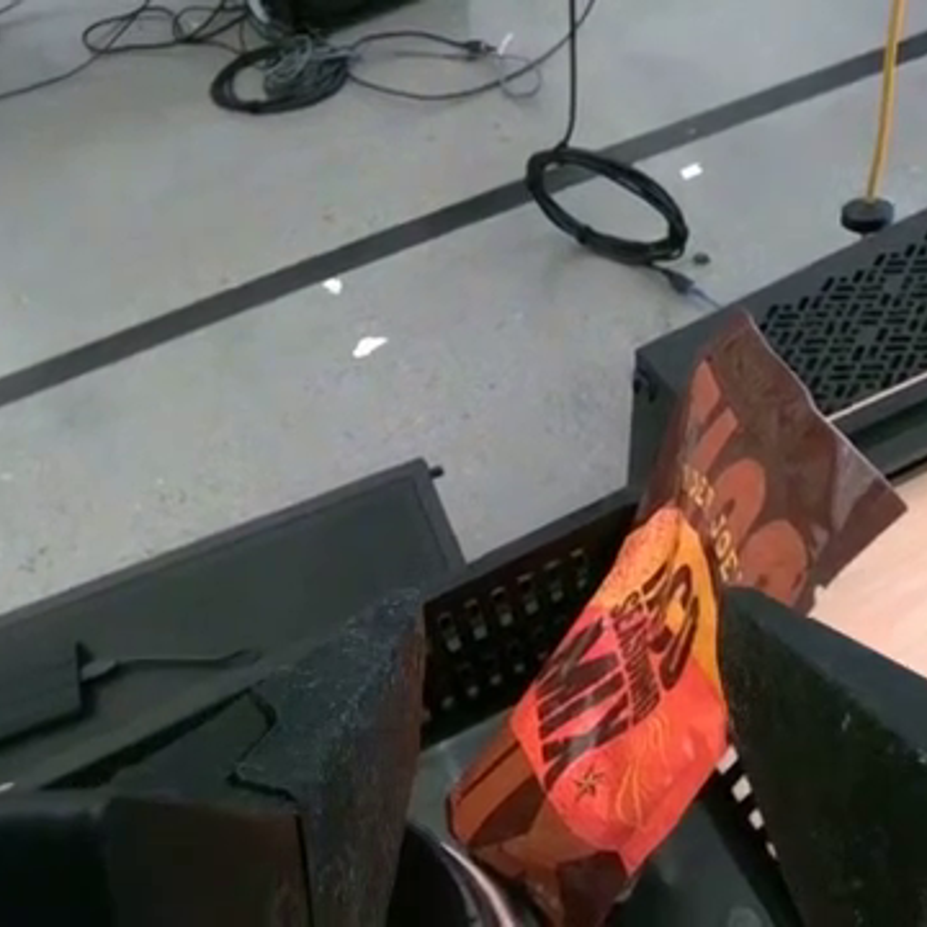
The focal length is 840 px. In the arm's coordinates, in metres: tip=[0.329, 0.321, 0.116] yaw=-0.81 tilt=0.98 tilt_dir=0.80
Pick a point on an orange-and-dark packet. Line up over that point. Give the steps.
Orange-and-dark packet: pixel (771, 503)
Going straight down, the gripper lands at: (561, 761)
Error right in the picture ≈ 0.034 m
Error up in the picture ≈ 0.024 m
Picture right, in the arm's axes = (cos(yaw), sin(yaw)) = (cos(-0.81), sin(-0.81)) = (0.689, -0.724)
Picture up, in the arm's axes = (-sin(yaw), cos(yaw)) = (0.724, 0.689)
Move = error right * picture right + error up * picture up = 0.034 * (0.689, -0.724) + 0.024 * (0.724, 0.689) = (0.041, -0.008) m
New position = tip + move = (0.329, 0.321) + (0.041, -0.008) = (0.370, 0.313) m
Distance to move = sqrt(0.041^2 + (-0.008)^2) = 0.042 m
Lined up before the move (within 0.02 m)? 0.042 >= 0.02, so no
